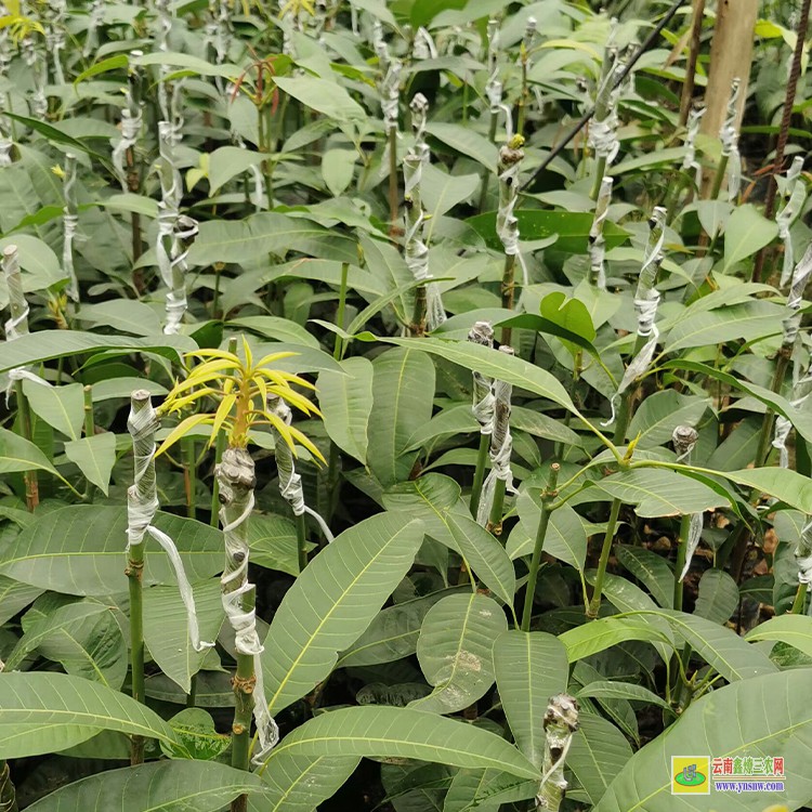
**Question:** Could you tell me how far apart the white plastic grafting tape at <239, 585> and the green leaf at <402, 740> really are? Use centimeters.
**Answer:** 12.5

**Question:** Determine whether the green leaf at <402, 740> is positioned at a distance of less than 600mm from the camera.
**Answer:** no

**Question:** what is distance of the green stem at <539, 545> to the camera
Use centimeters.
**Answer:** 91.0

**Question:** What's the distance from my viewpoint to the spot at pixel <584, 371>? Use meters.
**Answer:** 1.132

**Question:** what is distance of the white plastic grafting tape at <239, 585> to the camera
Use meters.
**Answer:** 0.765

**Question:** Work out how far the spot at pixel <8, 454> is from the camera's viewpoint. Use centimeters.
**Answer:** 98.2

